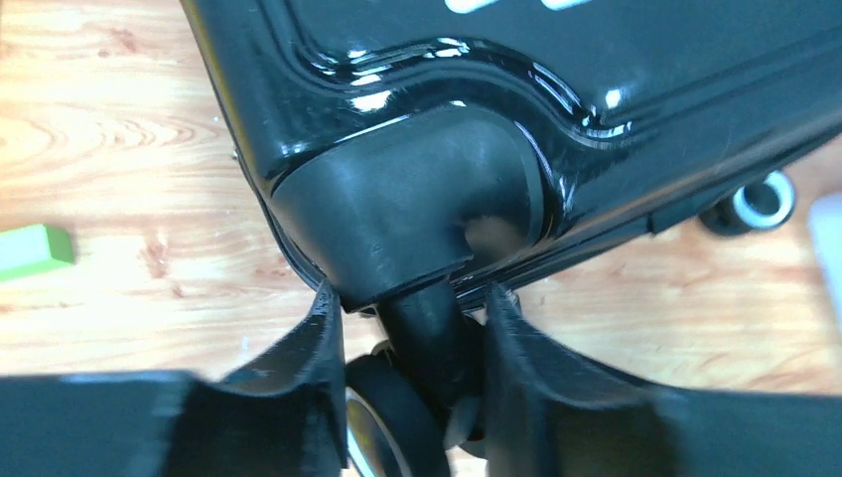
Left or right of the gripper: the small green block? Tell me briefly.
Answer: Should be left.
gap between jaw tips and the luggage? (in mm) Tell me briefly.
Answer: 60 millimeters away.
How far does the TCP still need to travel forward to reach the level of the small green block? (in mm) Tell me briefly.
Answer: 93 millimeters ahead.
